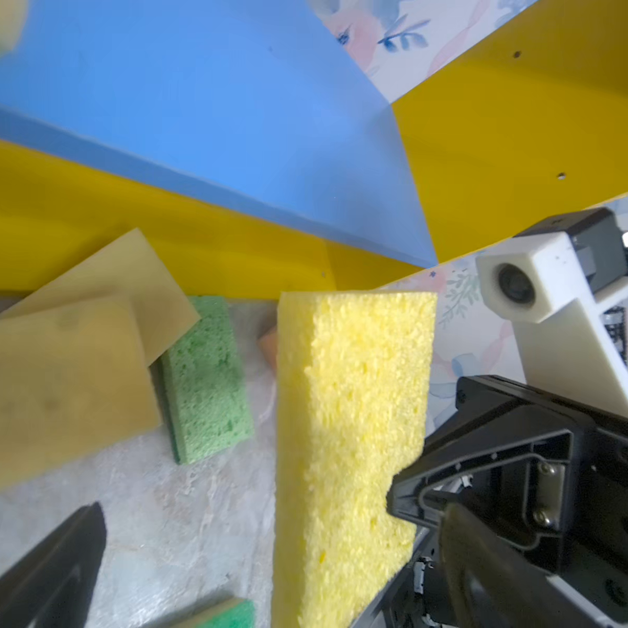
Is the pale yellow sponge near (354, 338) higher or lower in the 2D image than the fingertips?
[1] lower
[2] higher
[2]
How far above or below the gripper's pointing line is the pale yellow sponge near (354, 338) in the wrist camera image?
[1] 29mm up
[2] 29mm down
[1]
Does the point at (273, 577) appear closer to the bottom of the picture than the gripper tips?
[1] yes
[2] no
[1]
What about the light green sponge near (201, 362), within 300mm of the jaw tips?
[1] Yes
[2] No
[1]
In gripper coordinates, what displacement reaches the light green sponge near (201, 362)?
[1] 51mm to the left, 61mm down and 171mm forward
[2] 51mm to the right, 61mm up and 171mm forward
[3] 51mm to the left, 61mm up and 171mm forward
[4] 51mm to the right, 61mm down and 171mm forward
[1]
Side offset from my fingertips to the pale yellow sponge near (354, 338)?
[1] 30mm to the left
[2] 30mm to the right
[2]
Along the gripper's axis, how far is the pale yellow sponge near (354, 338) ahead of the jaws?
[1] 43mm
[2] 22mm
[1]
